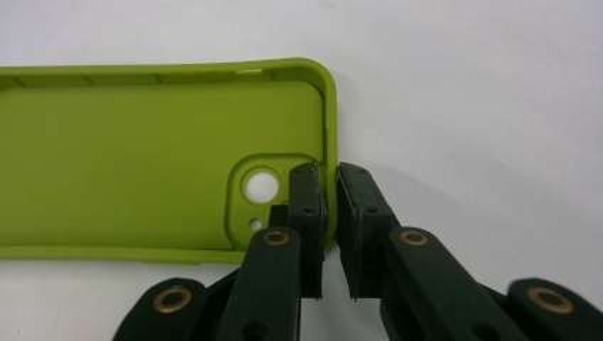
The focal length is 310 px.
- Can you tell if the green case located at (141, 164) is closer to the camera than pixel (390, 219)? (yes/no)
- No.
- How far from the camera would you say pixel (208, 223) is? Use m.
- Approx. 0.096 m.
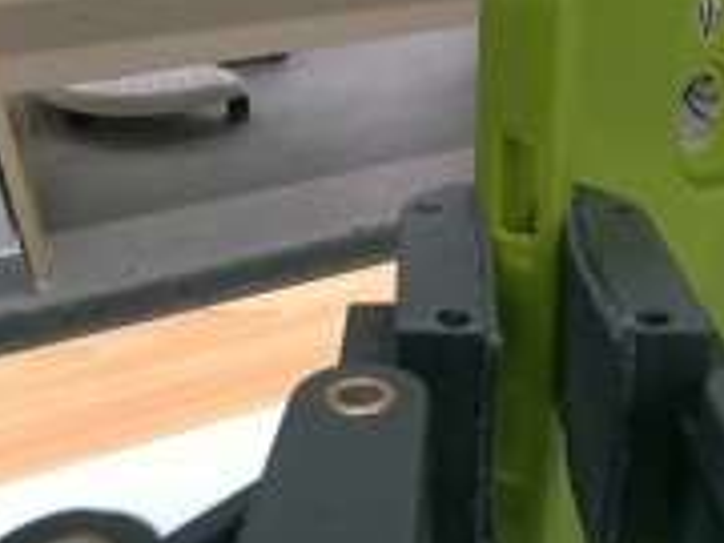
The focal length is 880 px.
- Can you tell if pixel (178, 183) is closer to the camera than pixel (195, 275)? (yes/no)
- No.
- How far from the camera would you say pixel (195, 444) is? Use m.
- Approx. 0.334 m.
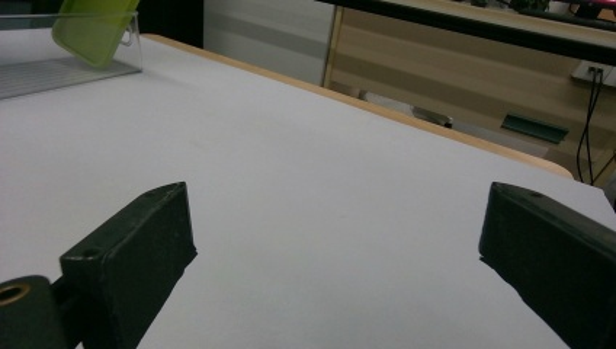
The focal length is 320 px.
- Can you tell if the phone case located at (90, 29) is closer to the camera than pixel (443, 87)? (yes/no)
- Yes.
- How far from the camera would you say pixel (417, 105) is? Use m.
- Approx. 1.418 m.
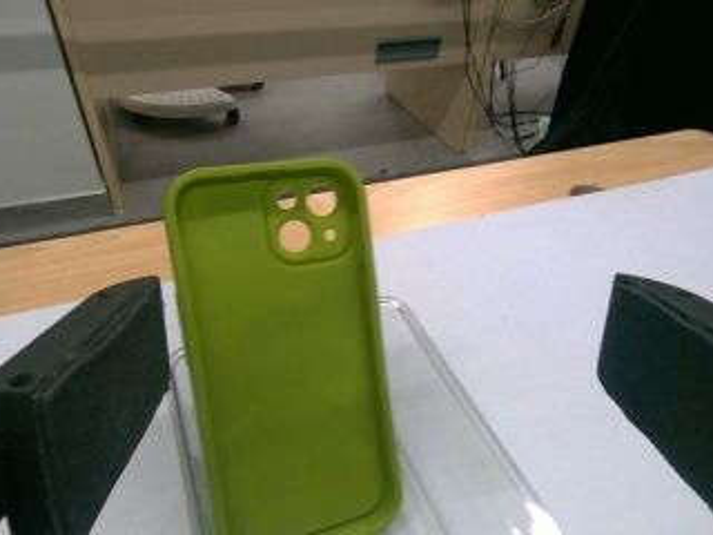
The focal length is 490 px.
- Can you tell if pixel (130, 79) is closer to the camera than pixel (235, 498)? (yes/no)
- No.
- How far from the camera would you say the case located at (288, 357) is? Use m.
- Approx. 0.190 m.
